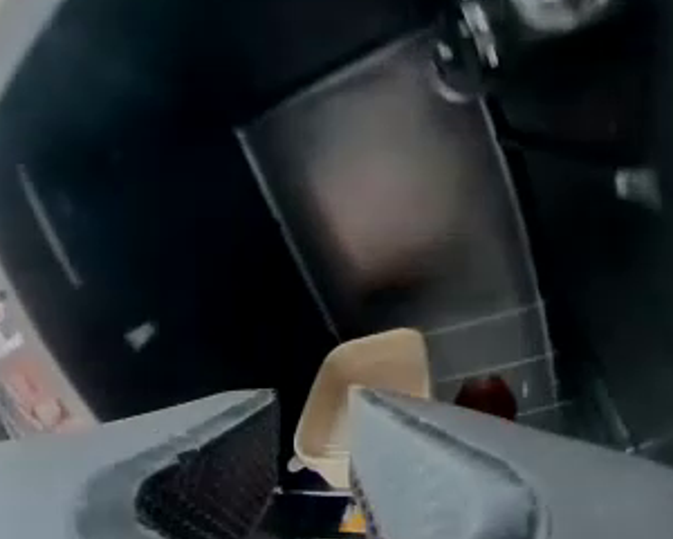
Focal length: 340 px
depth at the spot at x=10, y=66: 11.3 centimetres
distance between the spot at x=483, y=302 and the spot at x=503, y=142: 21.2 centimetres
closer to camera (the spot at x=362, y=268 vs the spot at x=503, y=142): the spot at x=503, y=142
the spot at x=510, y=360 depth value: 47.1 centimetres
